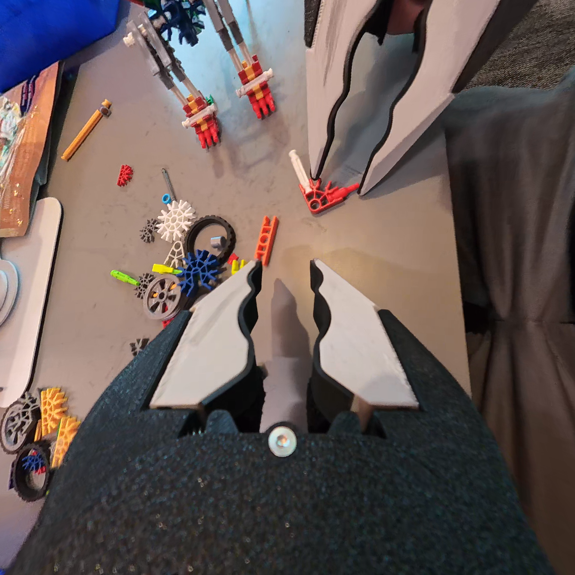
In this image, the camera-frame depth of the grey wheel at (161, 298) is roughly 7.8 inches.
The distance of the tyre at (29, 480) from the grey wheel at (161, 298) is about 7.9 inches.
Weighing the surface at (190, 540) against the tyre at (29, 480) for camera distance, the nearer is the surface at (190, 540).
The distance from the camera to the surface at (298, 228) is 7.0 inches.
